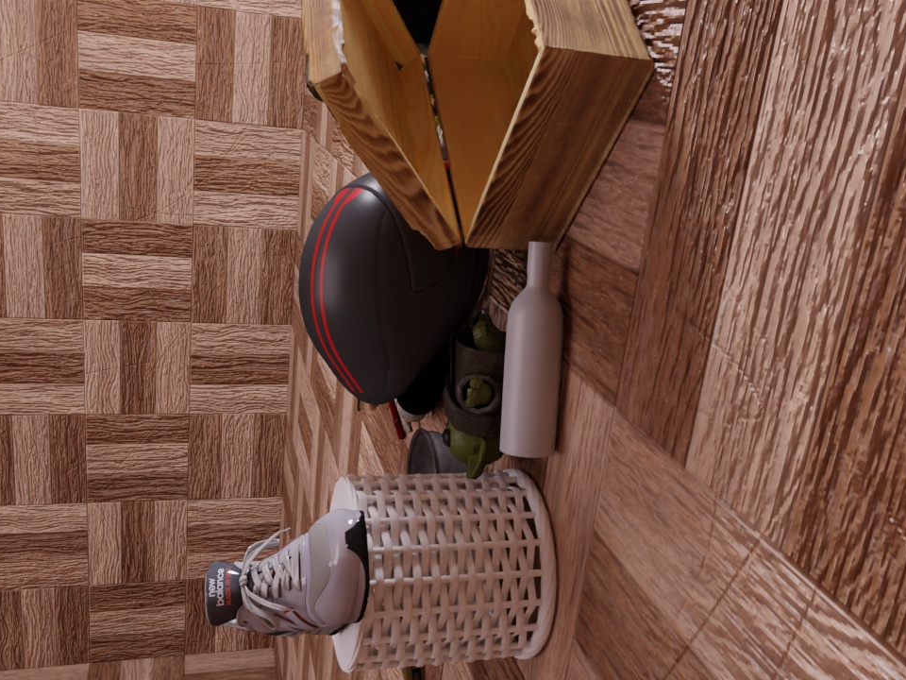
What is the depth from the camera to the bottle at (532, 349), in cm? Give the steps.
Edges: (538, 241), (528, 458)
True size across the line of sight ≈ 20.0 cm
Size in pixels = √((538 - 528)² + (458 - 241)²) = 217 px
Focal length ≈ 870 px
Depth = focal length · true size / size in pixels = 870 · 20.0 / 217 = 80.2 cm
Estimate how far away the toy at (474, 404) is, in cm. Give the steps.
Edges: (479, 310), (474, 478)
True size across the line of sight ≈ 17.1 cm
Size in pixels = √((479 - 474)² + (478 - 310)²) = 168 px
Depth = focal length · true size / size in pixels = 870 · 17.1 / 168 = 88.6 cm
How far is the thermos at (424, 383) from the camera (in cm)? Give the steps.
Edges: (450, 353), (399, 411)
True size across the line of sight ≈ 10.2 cm
Size in pixels = √((450 - 399)² + (411 - 353)²) = 77 px
Depth = focal length · true size / size in pixels = 870 · 10.2 / 77 = 115.2 cm
